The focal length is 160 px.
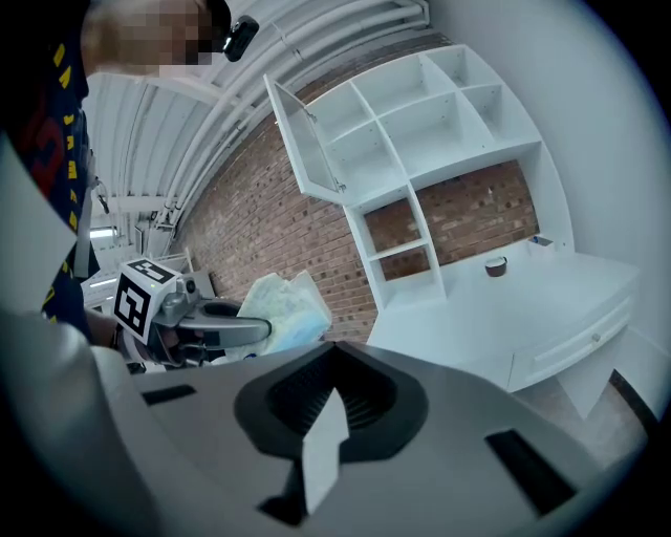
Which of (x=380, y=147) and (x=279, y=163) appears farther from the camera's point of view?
(x=279, y=163)

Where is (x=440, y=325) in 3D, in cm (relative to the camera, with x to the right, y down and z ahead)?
(33.7, 19.8, 43.6)

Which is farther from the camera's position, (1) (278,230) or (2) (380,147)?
(1) (278,230)

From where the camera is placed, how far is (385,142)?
1.992 feet

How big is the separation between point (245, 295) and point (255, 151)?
1.476 meters

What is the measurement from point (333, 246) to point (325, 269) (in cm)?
17.4

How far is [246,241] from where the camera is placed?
143.1cm

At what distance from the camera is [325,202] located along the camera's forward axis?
1044 millimetres

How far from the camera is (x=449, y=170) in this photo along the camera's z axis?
1.764 ft

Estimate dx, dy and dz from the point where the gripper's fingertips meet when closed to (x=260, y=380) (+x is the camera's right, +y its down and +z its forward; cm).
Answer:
(-2.4, -0.5, -5.3)

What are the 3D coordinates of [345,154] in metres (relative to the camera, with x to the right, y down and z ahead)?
(0.052, -0.608, 0.774)

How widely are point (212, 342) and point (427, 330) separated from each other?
542 millimetres

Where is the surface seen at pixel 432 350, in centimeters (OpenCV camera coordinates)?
(26.0, 23.3, 35.7)

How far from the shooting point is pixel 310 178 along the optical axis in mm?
462

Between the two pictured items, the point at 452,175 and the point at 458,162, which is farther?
the point at 452,175

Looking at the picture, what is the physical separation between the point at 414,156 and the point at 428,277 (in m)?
0.662

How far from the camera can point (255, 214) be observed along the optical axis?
1.326 metres

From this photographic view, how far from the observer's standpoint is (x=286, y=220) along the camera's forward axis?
1.196 m

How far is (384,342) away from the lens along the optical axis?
0.480 metres

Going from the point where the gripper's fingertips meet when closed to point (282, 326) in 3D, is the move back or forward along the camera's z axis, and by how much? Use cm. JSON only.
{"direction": "forward", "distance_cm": 6.3}

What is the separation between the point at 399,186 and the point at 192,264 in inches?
124.70

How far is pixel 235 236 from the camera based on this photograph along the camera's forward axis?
1494mm

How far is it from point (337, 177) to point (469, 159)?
57.1cm

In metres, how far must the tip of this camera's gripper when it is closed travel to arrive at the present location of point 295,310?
0.075

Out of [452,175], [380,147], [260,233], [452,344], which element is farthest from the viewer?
[260,233]

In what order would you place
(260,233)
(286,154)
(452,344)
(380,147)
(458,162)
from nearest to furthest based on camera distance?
(452,344) < (458,162) < (380,147) < (286,154) < (260,233)

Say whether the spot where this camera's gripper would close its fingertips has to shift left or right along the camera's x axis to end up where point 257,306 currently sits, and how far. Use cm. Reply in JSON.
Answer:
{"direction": "left", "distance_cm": 9.0}
